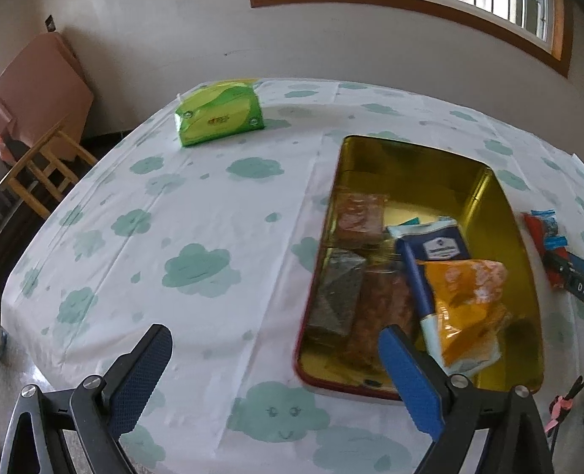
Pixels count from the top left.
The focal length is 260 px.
Prompt: From the camera, how far is the surface at x=386, y=52?
Options: 34.7 inches | 17.5 inches | 8.8 inches
Response: 34.7 inches

Prompt: From the camera, how far is the surface at x=389, y=120?
Options: 7.3 inches | 15.1 inches | 1.7 inches | 3.5 inches
Response: 15.1 inches

Prompt: From the camera, how far is the surface at x=201, y=120?
Options: 13.7 inches | 6.6 inches | 4.6 inches | 9.5 inches
Response: 13.7 inches

Prompt: From the camera, how far is the surface at x=236, y=413?
Options: 10.2 inches | 5.7 inches | 3.2 inches
Response: 5.7 inches

Prompt: From the camera, how far is the surface at x=97, y=343?
Options: 14.2 inches | 7.0 inches | 58.5 inches | 28.8 inches
Response: 7.0 inches

Prompt: From the camera, how far is the surface at x=217, y=196?
Options: 6.9 inches | 11.3 inches
Response: 11.3 inches

